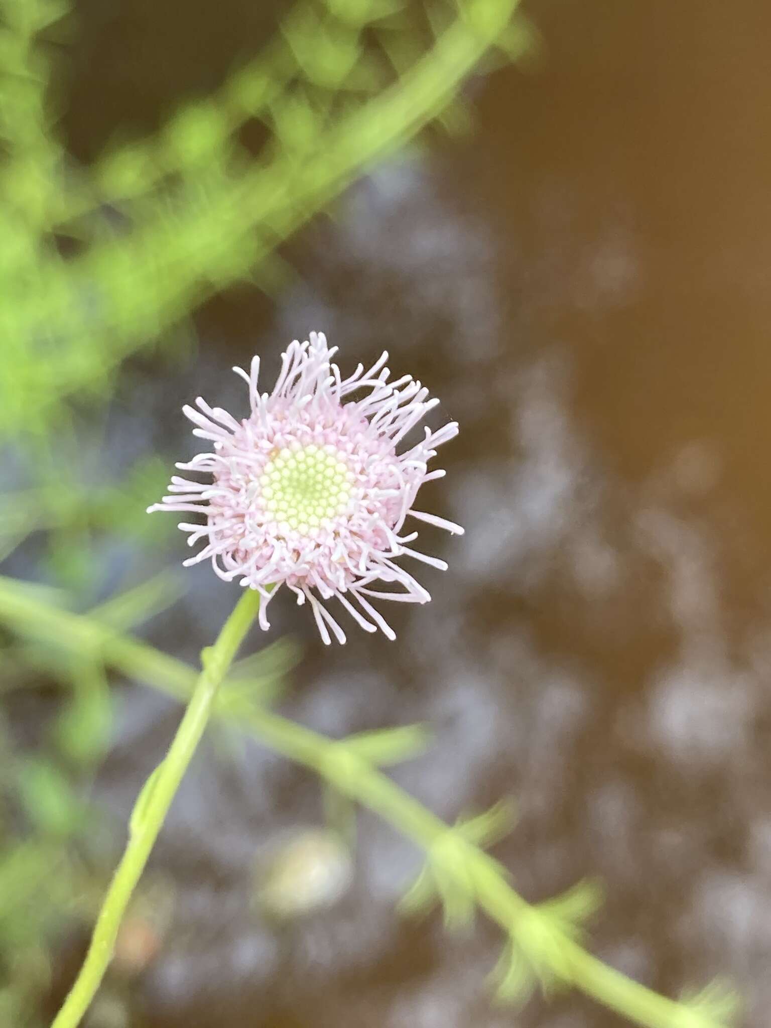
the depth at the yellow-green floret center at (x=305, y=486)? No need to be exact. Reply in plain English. The yellow-green floret center at (x=305, y=486) appears at a camera distance of 7 cm.
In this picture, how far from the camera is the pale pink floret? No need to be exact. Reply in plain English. The pale pink floret lies at roughly 7 cm from the camera.
